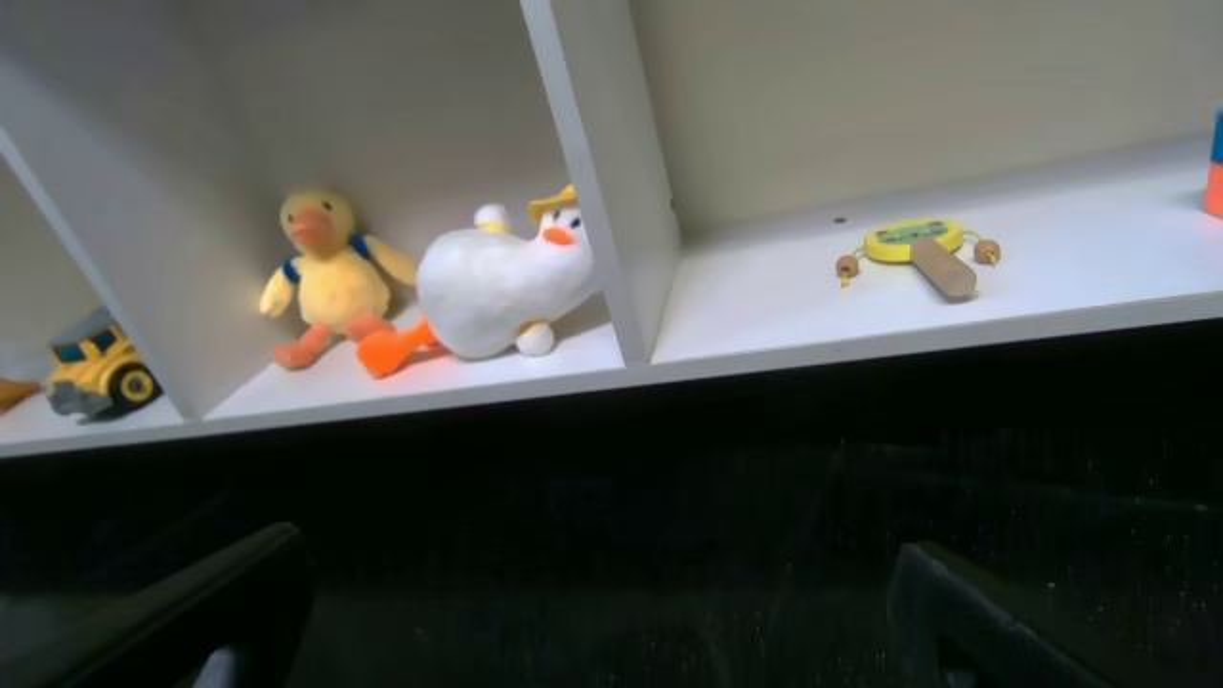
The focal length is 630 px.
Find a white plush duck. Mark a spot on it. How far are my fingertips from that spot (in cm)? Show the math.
Where the fingertips would meet: at (610, 542), depth ≈ 9.9 cm
White plush duck: at (503, 283), depth ≈ 34.7 cm
Ahead = object depth - fingertip depth = 34.7 - 9.9 = 24.8 cm
Right of the fingertips ≈ -5.8 cm
Down from the fingertips ≈ -6.7 cm
Distance = √(ahead² + right² + down²) = √(24.8² + (-5.8)² + (-6.7)²) = 26.3 cm
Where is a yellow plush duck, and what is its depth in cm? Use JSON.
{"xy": [346, 293], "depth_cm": 45.7}
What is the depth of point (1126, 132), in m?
0.403
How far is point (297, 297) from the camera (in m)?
0.487
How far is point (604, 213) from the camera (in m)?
0.286
